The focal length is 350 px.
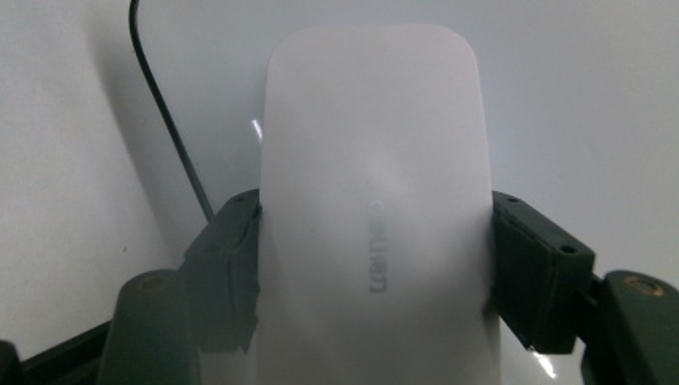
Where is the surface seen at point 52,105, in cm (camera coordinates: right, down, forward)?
(-10.5, -3.2, 12.6)

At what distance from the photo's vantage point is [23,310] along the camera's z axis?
0.10 m

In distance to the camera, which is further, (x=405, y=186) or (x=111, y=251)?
(x=111, y=251)

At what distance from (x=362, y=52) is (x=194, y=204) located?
9.5cm

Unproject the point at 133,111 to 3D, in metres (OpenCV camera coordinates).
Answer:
(-0.087, -0.034, 0.147)

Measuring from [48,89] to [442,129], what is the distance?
0.14 meters

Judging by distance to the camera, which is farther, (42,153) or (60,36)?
(60,36)

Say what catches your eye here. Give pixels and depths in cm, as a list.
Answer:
- white rounded plastic eraser [373,217]: 8.5 cm

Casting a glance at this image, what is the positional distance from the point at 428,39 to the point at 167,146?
0.12m

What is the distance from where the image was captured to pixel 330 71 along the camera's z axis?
9.3cm

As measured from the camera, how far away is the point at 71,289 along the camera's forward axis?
0.348 ft

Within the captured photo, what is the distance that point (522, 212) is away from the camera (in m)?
0.08

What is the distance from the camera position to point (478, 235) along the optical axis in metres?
0.08

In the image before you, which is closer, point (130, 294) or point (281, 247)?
point (130, 294)

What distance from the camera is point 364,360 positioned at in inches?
3.11

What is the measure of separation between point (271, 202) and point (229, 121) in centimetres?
5.1

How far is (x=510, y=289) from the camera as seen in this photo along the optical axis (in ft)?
0.26

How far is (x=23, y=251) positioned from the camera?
10.3 cm
